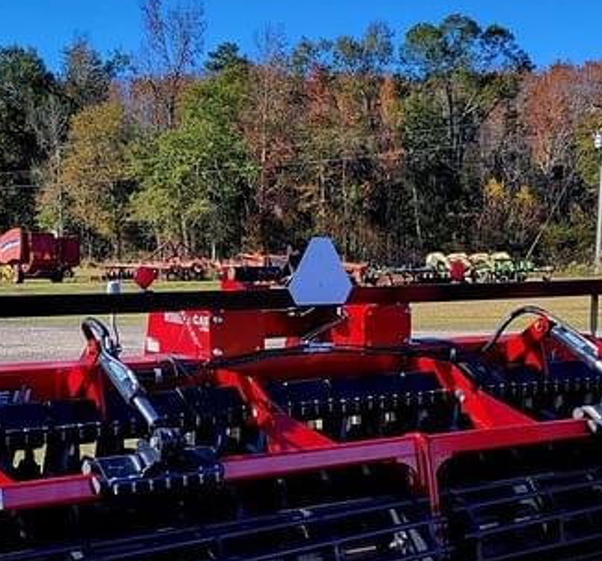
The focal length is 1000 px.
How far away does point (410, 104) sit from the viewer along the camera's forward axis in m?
60.4

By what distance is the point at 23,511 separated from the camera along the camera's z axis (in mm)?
3919

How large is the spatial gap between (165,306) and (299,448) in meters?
0.78

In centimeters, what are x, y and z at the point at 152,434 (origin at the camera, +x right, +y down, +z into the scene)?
(-54, 56, 360)

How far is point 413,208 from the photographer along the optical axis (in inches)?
2345

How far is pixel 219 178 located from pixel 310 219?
225 inches

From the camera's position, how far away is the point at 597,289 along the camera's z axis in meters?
5.48

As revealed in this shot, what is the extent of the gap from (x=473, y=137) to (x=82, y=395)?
198ft

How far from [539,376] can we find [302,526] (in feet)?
6.66

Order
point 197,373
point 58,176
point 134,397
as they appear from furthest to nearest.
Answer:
point 58,176, point 197,373, point 134,397

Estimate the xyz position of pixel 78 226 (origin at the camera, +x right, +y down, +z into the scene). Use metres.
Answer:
(-13.87, -3.34, 62.16)

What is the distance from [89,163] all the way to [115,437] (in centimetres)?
5895

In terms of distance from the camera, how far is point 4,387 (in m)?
4.64

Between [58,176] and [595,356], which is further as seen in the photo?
[58,176]

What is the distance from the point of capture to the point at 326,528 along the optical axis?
3983 millimetres

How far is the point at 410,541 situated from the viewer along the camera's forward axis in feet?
13.4

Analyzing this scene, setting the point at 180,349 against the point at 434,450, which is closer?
the point at 434,450

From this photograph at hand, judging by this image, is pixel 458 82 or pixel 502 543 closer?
pixel 502 543

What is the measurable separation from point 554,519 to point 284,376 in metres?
1.53

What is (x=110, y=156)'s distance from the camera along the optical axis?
6130cm

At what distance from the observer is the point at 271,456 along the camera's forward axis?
12.6 feet

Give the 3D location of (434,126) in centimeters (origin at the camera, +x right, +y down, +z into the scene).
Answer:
(795, -914, 6102)

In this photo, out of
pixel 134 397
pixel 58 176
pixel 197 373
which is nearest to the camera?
pixel 134 397
